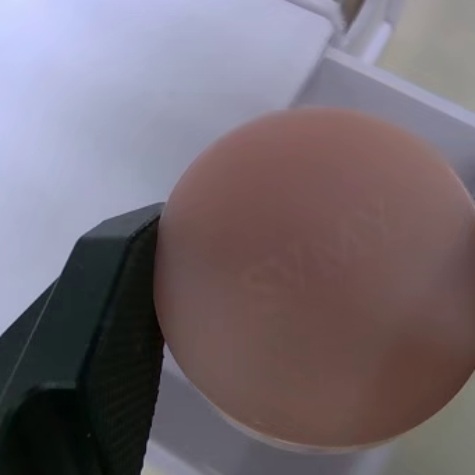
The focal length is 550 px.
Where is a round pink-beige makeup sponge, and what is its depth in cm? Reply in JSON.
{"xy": [326, 294], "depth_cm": 7.9}
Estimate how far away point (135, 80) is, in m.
0.17
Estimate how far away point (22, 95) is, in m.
0.17
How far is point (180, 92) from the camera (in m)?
0.17
